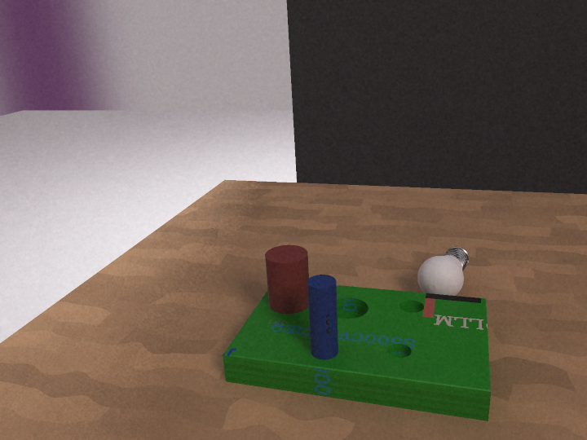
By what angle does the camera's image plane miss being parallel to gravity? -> 21 degrees
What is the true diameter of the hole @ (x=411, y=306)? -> 1.2 centimetres
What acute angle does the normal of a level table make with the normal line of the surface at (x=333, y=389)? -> 90 degrees
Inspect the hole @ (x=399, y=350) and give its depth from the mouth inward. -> 0.4 centimetres
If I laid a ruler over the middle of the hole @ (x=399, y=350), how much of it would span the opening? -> 1.0 centimetres
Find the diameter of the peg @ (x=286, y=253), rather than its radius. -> 2.1 centimetres
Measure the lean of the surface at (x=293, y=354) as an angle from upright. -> 90 degrees
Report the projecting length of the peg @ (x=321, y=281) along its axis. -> 3.3 centimetres
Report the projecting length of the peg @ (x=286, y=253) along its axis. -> 2.7 centimetres
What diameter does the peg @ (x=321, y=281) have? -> 1.2 centimetres
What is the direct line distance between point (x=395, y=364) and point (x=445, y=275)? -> 7.6 centimetres
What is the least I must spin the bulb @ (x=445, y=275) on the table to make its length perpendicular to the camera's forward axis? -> 56 degrees
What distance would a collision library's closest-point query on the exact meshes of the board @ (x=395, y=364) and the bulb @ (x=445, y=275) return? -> 1.0 centimetres
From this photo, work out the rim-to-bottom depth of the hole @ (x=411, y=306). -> 0.4 centimetres
